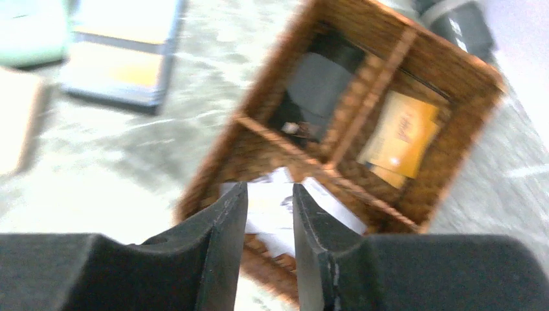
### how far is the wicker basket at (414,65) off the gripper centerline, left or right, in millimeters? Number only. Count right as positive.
+149

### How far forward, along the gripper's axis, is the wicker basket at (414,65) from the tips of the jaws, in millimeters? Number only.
183

